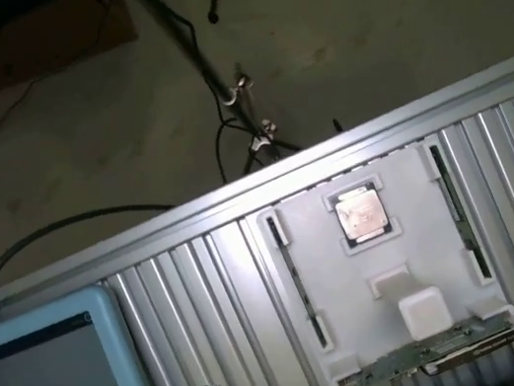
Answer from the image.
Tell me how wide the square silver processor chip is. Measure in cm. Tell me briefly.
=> 4.3 centimetres
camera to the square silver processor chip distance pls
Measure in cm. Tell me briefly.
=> It's about 37.5 centimetres away.
